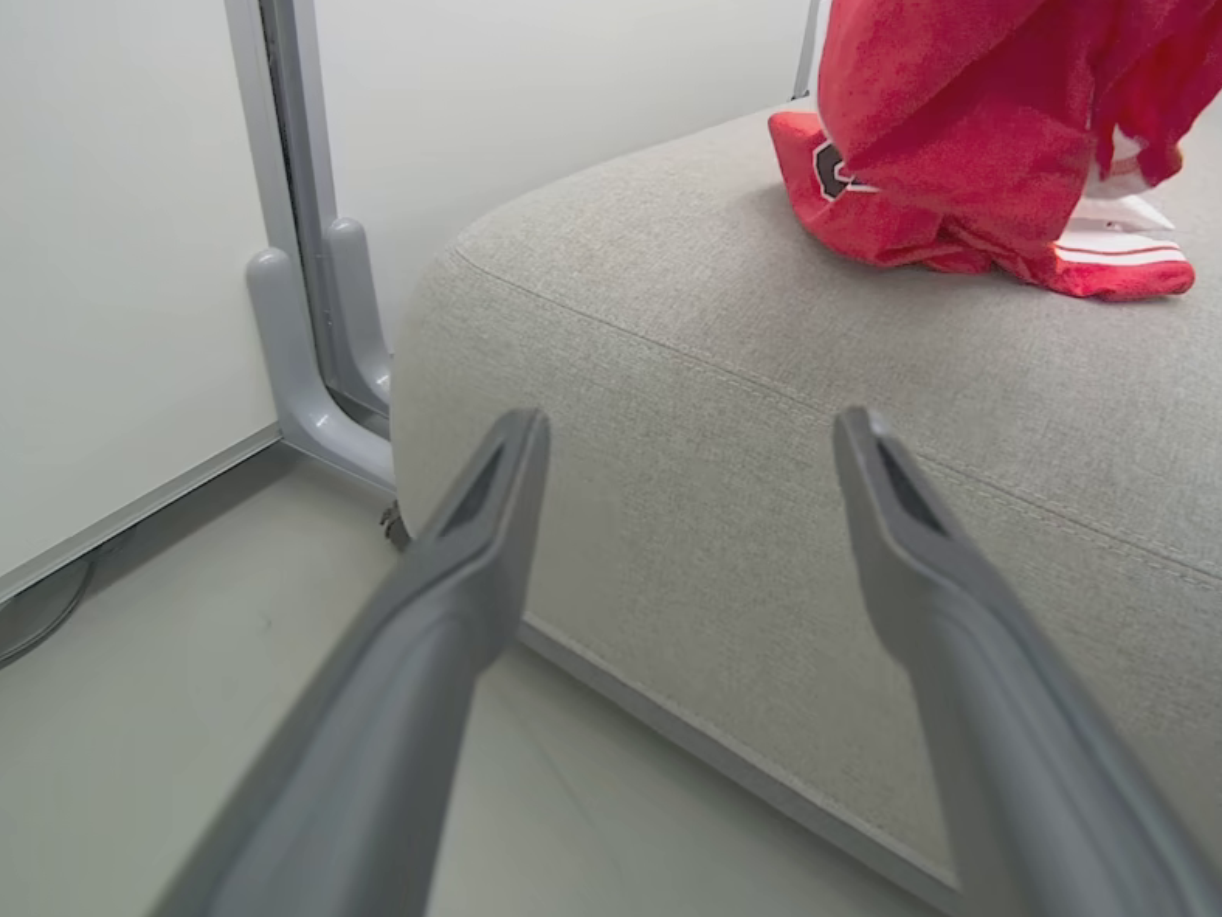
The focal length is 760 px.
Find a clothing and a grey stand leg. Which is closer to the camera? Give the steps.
Clothing: at (1032, 48), depth ≈ 29.0 cm
Grey stand leg: at (315, 425), depth ≈ 68.8 cm
Comparison: 29.0 < 68.8
Answer: clothing
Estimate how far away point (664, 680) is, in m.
0.436
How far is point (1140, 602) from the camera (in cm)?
28.9
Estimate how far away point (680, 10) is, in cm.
102.3
